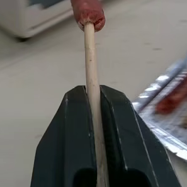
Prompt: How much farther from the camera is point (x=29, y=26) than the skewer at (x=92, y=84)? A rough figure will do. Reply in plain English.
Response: by 21 cm

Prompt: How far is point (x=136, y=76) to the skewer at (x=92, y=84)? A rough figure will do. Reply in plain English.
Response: Around 22 cm, point to point.

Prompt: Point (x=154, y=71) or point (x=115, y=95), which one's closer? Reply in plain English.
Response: The nearer one is point (x=115, y=95).

